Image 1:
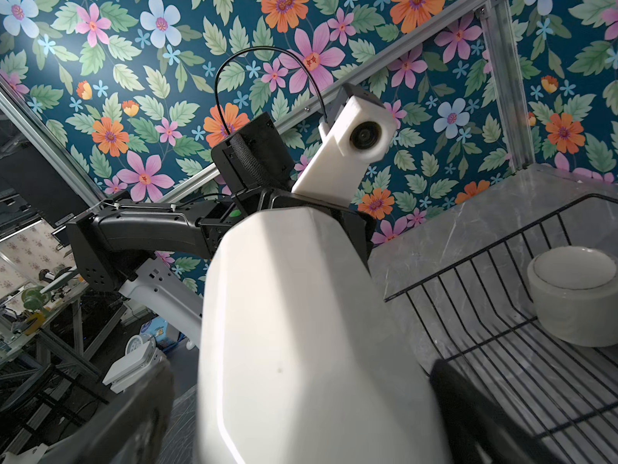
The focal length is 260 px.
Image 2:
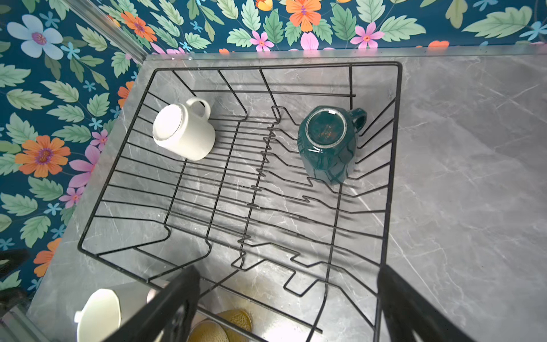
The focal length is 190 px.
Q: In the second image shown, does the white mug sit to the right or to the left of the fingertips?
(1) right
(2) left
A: (2) left
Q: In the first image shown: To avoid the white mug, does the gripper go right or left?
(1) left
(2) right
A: (1) left
